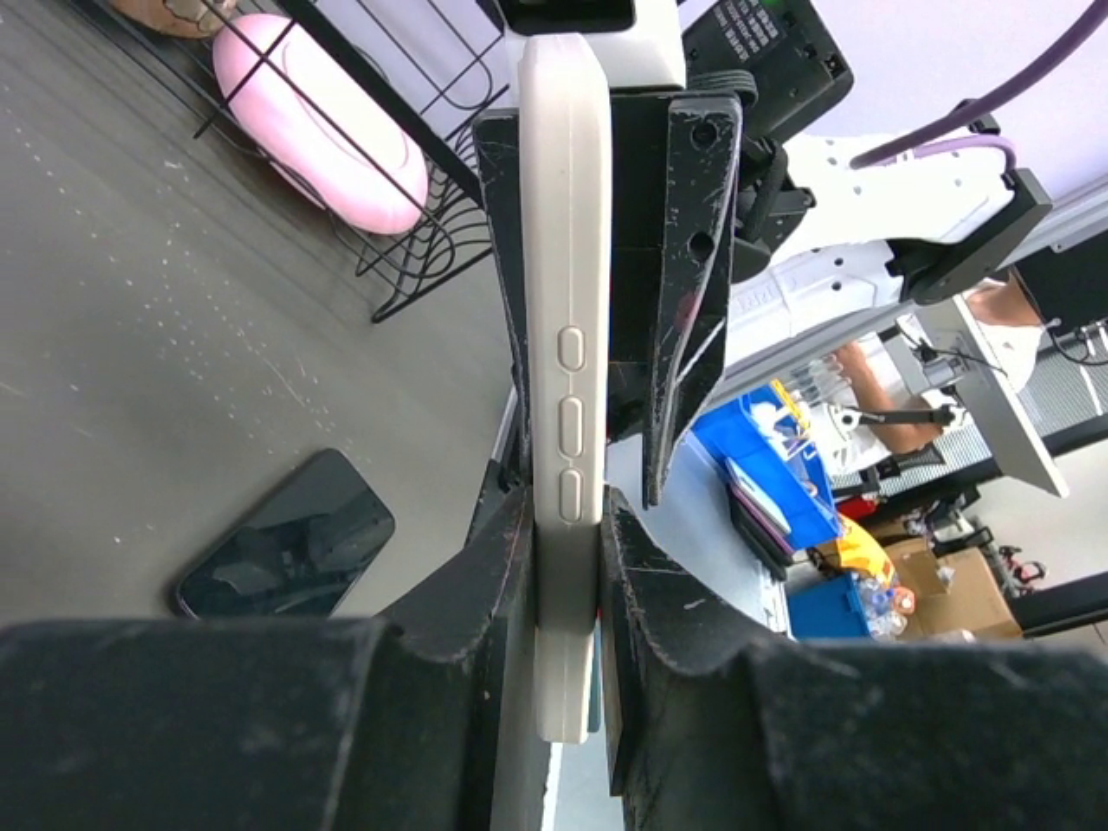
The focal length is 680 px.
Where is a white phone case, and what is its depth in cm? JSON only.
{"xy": [563, 85], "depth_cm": 9.2}
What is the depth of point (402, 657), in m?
0.04
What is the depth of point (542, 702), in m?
0.13
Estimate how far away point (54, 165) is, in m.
0.37
